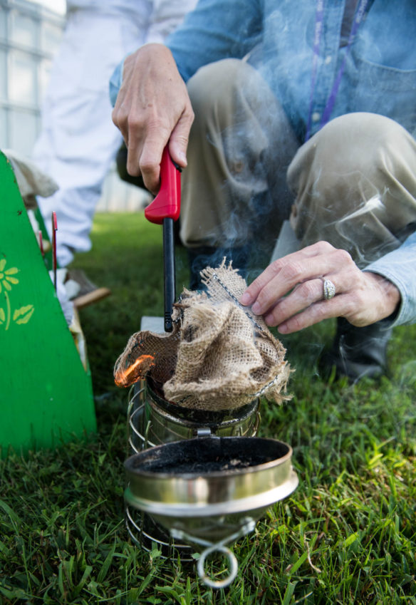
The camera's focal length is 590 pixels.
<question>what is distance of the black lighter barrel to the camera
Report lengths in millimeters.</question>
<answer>535</answer>
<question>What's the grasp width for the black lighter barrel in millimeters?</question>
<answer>10</answer>
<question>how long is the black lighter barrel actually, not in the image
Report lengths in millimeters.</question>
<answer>102</answer>
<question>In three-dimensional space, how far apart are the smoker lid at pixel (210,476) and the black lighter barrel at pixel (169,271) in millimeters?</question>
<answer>218</answer>
